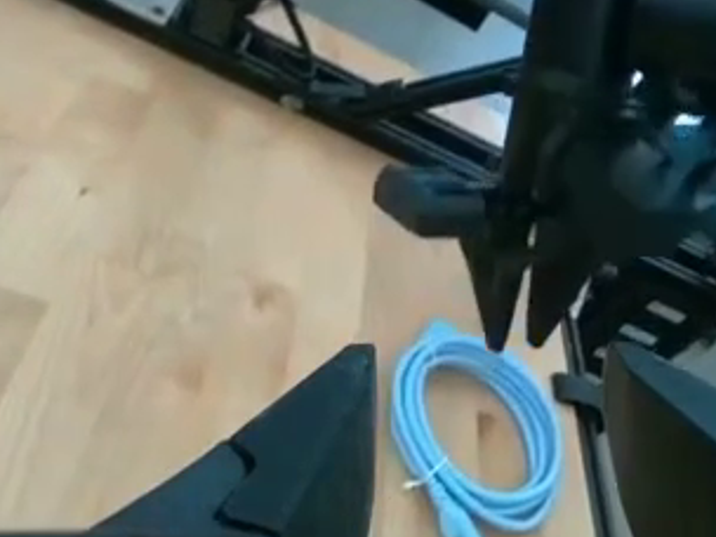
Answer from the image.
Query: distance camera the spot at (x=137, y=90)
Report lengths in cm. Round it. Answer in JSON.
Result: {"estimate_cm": 59}
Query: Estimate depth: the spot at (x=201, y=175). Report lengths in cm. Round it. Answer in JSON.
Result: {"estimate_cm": 56}
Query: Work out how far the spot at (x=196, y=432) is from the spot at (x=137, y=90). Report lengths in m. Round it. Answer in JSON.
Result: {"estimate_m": 0.29}
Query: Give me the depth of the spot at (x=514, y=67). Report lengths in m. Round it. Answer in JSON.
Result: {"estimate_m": 0.64}
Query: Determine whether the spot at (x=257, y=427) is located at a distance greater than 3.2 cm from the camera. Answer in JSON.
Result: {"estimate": true}
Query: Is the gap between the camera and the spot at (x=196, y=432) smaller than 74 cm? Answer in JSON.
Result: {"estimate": true}
